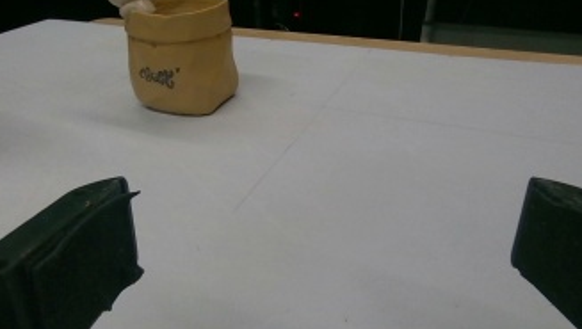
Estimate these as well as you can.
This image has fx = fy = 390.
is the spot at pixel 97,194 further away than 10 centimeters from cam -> Nope
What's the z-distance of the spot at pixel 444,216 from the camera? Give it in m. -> It's about 0.198 meters away.
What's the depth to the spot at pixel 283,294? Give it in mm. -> That's 162 millimeters.
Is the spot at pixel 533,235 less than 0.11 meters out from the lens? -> Yep
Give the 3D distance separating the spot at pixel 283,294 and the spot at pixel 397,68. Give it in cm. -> About 27.2 centimeters apart.
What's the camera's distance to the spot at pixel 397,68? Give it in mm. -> It's 368 millimeters away.
